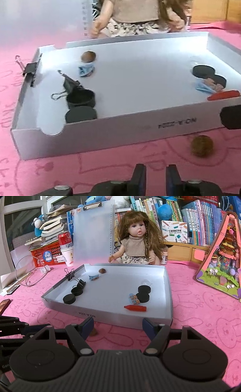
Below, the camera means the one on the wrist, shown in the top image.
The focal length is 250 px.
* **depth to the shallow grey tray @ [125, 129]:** 219 millimetres
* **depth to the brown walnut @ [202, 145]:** 206 millimetres
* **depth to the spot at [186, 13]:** 500 millimetres
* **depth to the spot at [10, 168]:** 211 millimetres
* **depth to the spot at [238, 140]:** 226 millimetres
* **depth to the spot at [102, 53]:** 408 millimetres
